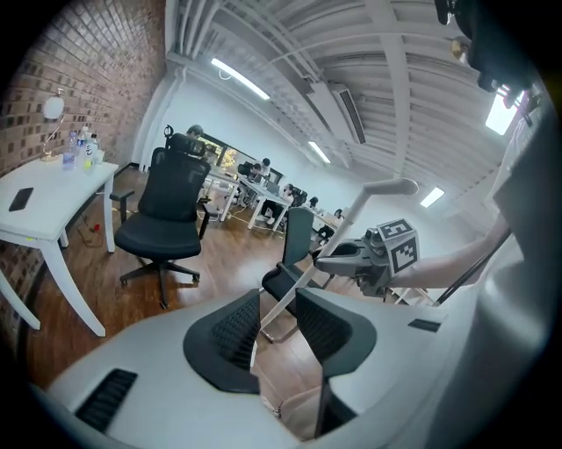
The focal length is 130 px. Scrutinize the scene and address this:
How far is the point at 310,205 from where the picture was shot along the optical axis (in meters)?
4.139

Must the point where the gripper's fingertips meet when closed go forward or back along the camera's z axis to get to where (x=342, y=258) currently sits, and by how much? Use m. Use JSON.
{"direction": "forward", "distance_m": 0.109}

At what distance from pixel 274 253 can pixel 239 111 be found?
12.316 ft

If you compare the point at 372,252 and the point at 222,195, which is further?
the point at 222,195

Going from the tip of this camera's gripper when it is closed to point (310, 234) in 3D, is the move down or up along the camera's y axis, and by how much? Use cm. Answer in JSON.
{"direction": "down", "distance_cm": 7.5}

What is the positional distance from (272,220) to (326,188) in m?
2.810

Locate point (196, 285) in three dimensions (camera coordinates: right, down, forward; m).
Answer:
(-0.707, 0.573, 0.988)

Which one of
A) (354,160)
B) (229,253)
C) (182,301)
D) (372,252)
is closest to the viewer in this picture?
(372,252)

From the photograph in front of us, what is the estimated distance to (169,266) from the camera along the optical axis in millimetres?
855

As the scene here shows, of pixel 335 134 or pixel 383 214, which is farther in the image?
pixel 383 214

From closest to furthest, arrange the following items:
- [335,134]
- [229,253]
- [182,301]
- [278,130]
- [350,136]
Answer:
[182,301] < [229,253] < [350,136] < [335,134] < [278,130]

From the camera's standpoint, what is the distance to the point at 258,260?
5.948 ft

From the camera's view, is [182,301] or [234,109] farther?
[234,109]

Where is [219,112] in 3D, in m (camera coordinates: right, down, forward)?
(-1.484, -2.777, 2.681)

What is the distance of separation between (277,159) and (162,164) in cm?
416.9

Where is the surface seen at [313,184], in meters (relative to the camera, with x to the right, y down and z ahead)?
(1.465, -1.462, 5.180)

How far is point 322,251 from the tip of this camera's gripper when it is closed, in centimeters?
15.8

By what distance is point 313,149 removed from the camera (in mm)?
4487

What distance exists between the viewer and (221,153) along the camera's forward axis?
341.4 centimetres

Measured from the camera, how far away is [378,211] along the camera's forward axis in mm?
3554

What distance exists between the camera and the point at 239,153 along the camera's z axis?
3709 mm

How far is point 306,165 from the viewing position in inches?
215.07

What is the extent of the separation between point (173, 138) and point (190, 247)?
3.306 ft

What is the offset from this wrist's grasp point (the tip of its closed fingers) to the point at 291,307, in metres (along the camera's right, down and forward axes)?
(0.090, 0.519, 0.664)

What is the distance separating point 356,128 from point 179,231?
3.093m

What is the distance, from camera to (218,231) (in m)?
1.905

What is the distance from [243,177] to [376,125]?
3034 millimetres
